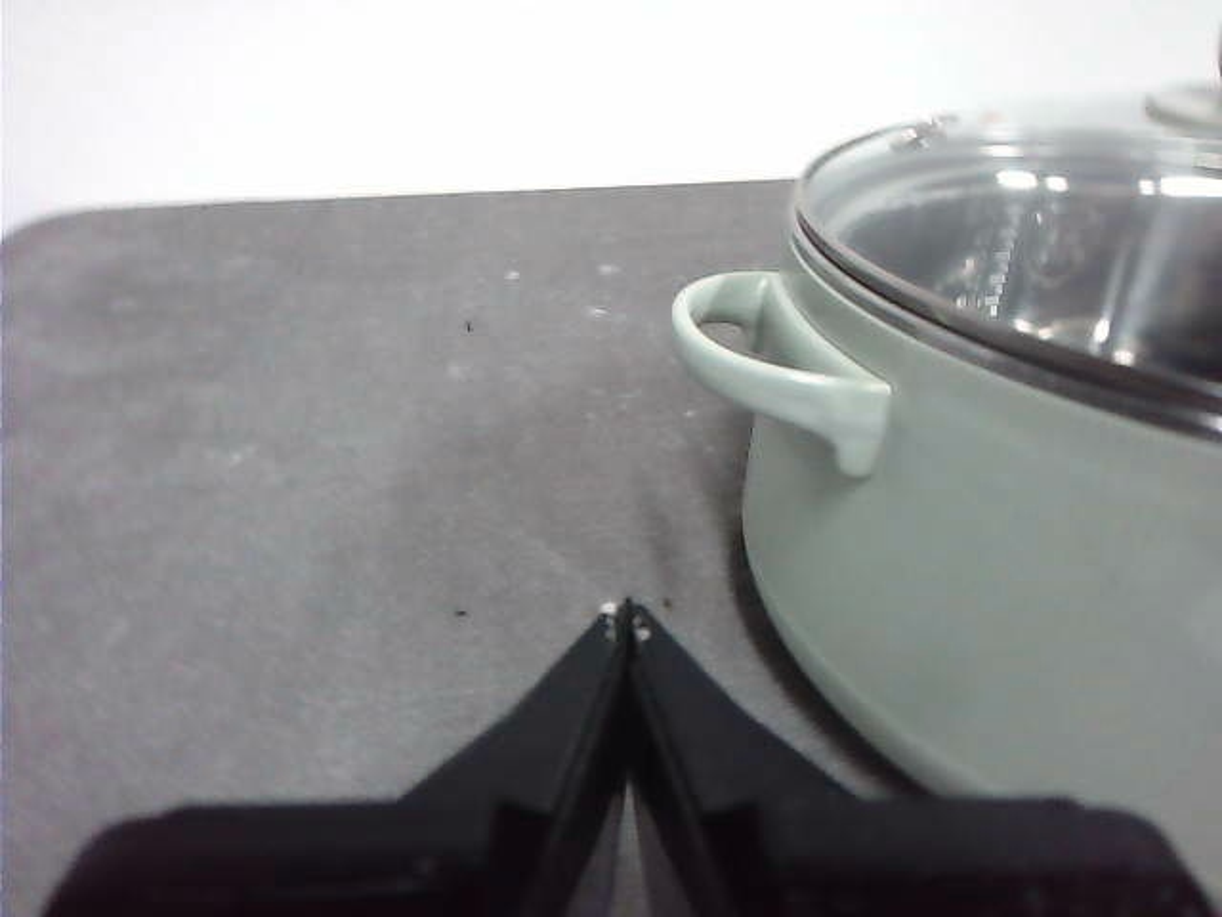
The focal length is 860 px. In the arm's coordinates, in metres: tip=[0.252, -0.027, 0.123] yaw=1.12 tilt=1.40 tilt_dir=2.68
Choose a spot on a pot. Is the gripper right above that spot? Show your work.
Pot: pixel (991, 556)
Where the gripper would land: below the image
Offset right in the image ≈ 0.078 m
Offset up in the image ≈ 0.047 m
Image right, in the arm's axes = (cos(yaw), sin(yaw)) = (cos(1.12), sin(1.12)) = (0.436, 0.900)
Image up, in the arm's axes = (-sin(yaw), cos(yaw)) = (-0.900, 0.436)
Move = offset right × image right + offset up × image up = 0.078 × (0.436, 0.900) + 0.047 × (-0.900, 0.436) = (-0.008, 0.091) m
Target = tip + move = (0.252, -0.027) + (-0.008, 0.091) = (0.244, 0.064) m
Length of the move = √((-0.008)² + 0.091²) = 0.091 m
Lined up (within 0.02 m)? 0.091 ≥ 0.02, so no
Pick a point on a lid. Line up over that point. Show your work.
Lid: pixel (1032, 209)
Where the gripper would land: below the image
Offset right in the image ≈ 0.150 m
Offset up in the image ≈ 0.224 m
Image right, in the arm's axes = (cos(yaw), sin(yaw)) = (cos(1.12), sin(1.12)) = (0.436, 0.900)
Image up, in the arm's axes = (-sin(yaw), cos(yaw)) = (-0.900, 0.436)
Move = offset right × image right + offset up × image up = 0.150 × (0.436, 0.900) + 0.224 × (-0.900, 0.436) = (-0.136, 0.233) m
Target = tip + move = (0.252, -0.027) + (-0.136, 0.233) = (0.116, 0.206) m
Length of the move = √((-0.136)² + 0.233²) = 0.270 m
Lined up before moving (within 0.02 m)? 0.270 ≥ 0.02, so no
